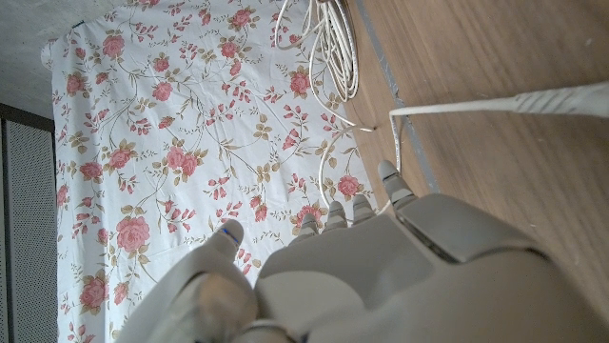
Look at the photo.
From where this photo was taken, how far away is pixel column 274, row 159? roughly 21.3 inches
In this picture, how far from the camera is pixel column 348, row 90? roughly 16.9 inches
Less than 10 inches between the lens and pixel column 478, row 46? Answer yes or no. yes
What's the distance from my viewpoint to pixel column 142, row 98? roughly 25.1 inches
